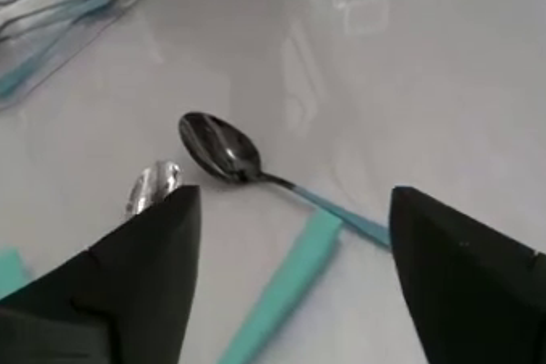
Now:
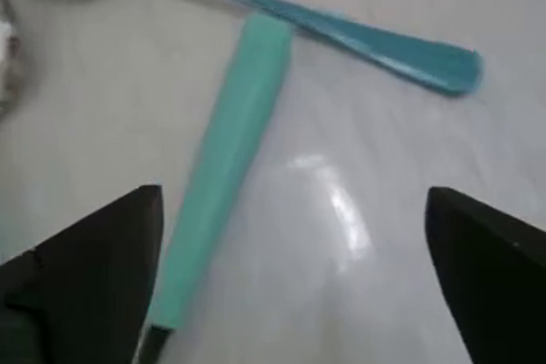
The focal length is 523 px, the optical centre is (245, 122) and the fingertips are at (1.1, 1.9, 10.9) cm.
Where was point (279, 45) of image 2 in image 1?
[331, 231]
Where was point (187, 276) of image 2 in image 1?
[245, 352]
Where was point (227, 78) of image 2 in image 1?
[295, 244]
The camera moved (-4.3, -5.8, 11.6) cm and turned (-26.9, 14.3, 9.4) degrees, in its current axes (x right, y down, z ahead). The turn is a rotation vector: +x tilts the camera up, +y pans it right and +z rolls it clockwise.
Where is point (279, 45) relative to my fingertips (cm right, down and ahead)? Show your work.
Same point in image 1: (331, 231)
Lens distortion: small
With the camera's turn undone = (331, 231) rotated by (26.9, -14.3, -9.4) degrees = (194, -24)
Disparity in x = 194 - 279 = -85 px
Pixels from centre = 194 - 245 = -51 px
Depth = (focal length * move right - pixels from centre * move ahead) / disparity = (523 * (-4.3) - (-51) * 11.6) / (-85) = (-2248.9 - (-591.6)) / (-85) = -1657.3 / (-85) = 19.5 cm
Right of the camera = (x - centre x) * depth / focal length = (279 - 245) * 19.5 / 523 = 1.3 cm
Down from the camera = (y - centre y) * depth / focal length = (45 - 122) * 19.5 / 523 = -2.9 cm
Offset = (right, down, depth) - fingertips = (1.3, -2.9, 19.5) - (1.1, 1.9, 10.9) = (0.2, -4.8, 8.6) cm
Between the fingers? no
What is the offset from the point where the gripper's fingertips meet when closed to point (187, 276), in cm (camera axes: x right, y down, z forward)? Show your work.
Same point in image 1: (245, 352)
Lens distortion: small
With the camera's turn undone = (245, 352) rotated by (26.9, -14.3, -9.4) degrees = (132, 103)
Disparity in y = 103 - 276 = -173 px
Pixels from centre = 103 - 122 = -19 px
Depth = (focal length * move down - pixels from centre * move ahead) / disparity = (523 * (-5.8) - (-19) * 11.6) / (-173) = (-3033.4 - (-220.4)) / (-173) = -2813 / (-173) = 16.3 cm
Right of the camera = (x - centre x) * depth / focal length = (187 - 245) * 16.3 / 523 = -1.8 cm
Down from the camera = (y - centre y) * depth / focal length = (276 - 122) * 16.3 / 523 = 4.8 cm
Offset = (right, down, depth) - fingertips = (-1.8, 4.8, 16.3) - (1.1, 1.9, 10.9) = (-2.9, 2.9, 5.4) cm
Between the fingers? no
